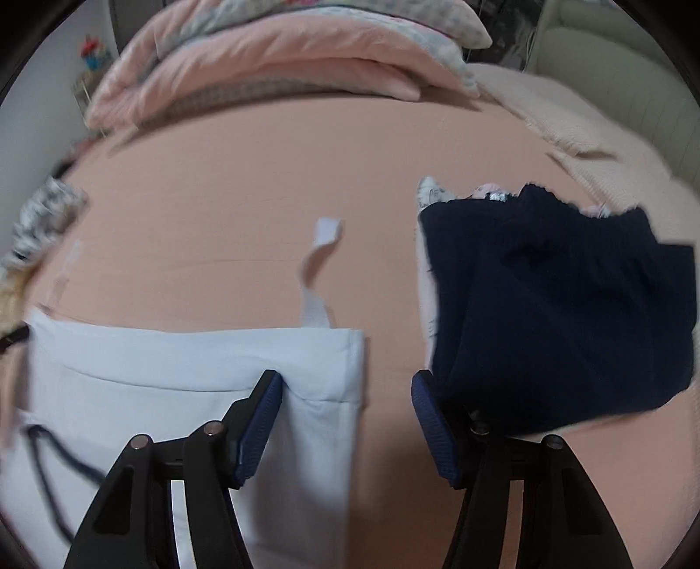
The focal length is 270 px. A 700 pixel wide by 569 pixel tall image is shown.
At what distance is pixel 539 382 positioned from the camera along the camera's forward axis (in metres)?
0.077

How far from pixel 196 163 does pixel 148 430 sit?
308mm

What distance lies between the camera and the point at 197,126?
0.373 metres

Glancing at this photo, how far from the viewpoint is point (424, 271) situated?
0.151 meters

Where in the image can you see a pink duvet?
(271, 66)

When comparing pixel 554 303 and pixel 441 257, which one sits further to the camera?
pixel 441 257

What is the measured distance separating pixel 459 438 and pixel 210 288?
163 mm

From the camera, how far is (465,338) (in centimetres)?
9.2

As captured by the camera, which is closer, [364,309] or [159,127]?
[364,309]

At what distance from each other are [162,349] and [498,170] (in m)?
0.328

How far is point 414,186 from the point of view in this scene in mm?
205

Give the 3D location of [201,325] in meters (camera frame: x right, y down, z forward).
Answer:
(-0.090, 0.014, 0.146)

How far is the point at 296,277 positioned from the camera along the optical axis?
16.1cm

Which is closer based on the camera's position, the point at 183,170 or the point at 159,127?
the point at 183,170

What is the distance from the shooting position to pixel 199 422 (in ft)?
0.374

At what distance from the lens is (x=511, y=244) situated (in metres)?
0.099

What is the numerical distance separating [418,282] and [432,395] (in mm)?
78

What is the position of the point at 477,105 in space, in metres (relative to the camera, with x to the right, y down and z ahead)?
(0.235, -0.362, 0.354)
